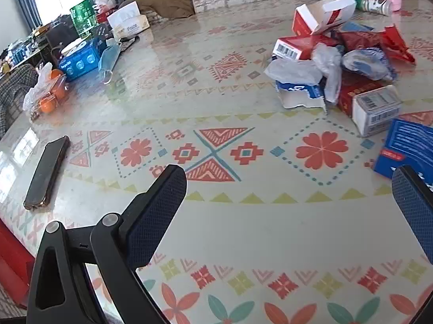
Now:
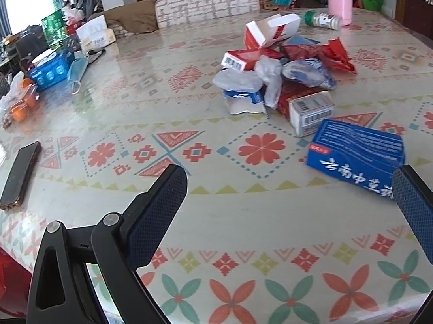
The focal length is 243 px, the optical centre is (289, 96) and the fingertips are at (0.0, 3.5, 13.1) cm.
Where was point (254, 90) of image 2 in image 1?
[313, 83]
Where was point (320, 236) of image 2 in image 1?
[388, 253]
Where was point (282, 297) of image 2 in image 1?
[345, 321]
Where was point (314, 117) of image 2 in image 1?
[382, 115]
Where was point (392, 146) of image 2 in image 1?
out of view
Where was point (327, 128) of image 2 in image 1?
[398, 130]
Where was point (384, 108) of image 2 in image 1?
out of view
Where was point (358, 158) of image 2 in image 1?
[432, 165]
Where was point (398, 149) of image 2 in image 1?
out of view
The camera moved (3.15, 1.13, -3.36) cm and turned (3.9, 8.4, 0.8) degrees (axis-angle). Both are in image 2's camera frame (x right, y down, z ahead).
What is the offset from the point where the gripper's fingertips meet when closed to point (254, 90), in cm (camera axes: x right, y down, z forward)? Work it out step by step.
Same point in image 1: (313, 83)
Lens distortion: small
With the camera's turn undone = (313, 83) rotated by (-3.9, -8.4, -0.8) degrees = (277, 100)
Disparity in x = 277 - 254 = 23 px
Pixels from centre = 277 - 289 = -12 px
Depth = (focal length × move right - pixels from centre × move ahead) / disparity = (243 × 3.15 - (-12) × (-3.36)) / 23 = (765.45 - 40.32) / 23 = 725.13 / 23 = 31.5 cm
Right of the camera = (x - centre x) × depth / focal length = (254 - 289) × 31.5 / 243 = -4.5 cm
Down from the camera = (y - centre y) × depth / focal length = (90 - 96) × 31.5 / 243 = -0.8 cm
Offset = (right, down, depth) - fingertips = (-4.5, -0.8, 31.5) - (0.0, 3.5, 13.1) = (-4.5, -4.3, 18.4) cm
Between the fingers? no
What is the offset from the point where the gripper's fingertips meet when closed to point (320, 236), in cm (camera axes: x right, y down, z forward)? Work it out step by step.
Same point in image 1: (388, 253)
Lens distortion: too large to triangulate
Estimated depth ≈ 18.6 cm
Right of the camera ≈ 2.7 cm
Down from the camera ≈ 12.3 cm
Offset = (right, down, depth) - fingertips = (2.7, 12.3, 18.6) - (0.0, 3.5, 13.1) = (2.7, 8.8, 5.5) cm
Between the fingers? no
